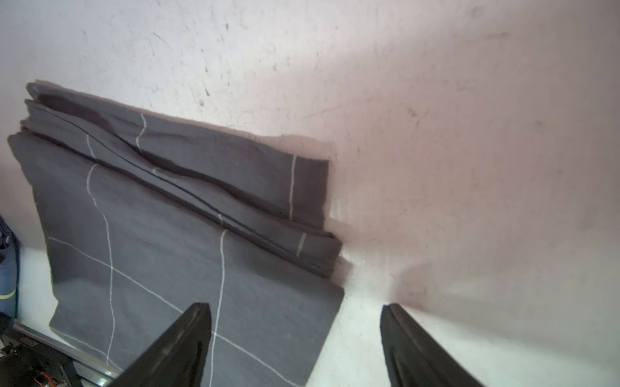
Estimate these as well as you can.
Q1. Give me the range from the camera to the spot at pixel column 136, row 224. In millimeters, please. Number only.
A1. 138

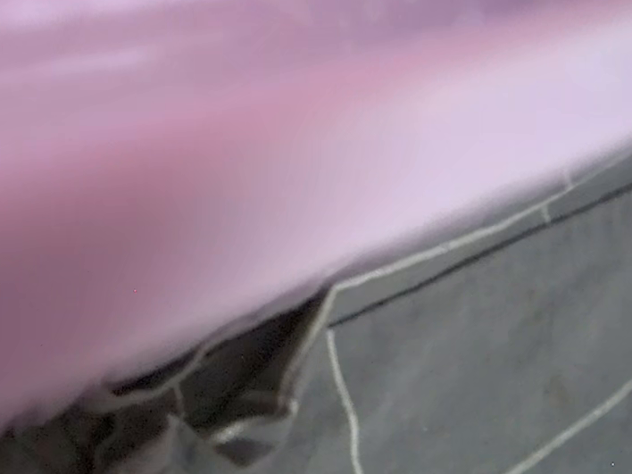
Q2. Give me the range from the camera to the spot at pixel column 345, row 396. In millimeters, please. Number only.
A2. 113

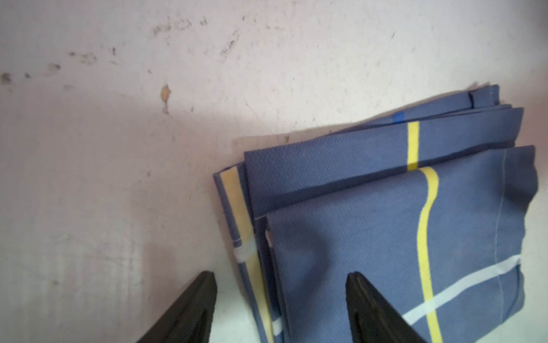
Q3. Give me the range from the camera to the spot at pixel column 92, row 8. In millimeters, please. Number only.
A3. 74

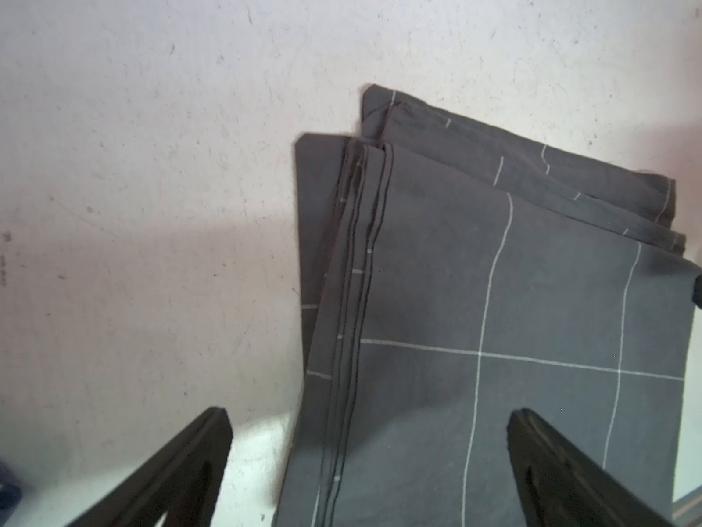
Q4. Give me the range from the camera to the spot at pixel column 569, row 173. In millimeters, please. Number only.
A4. 164

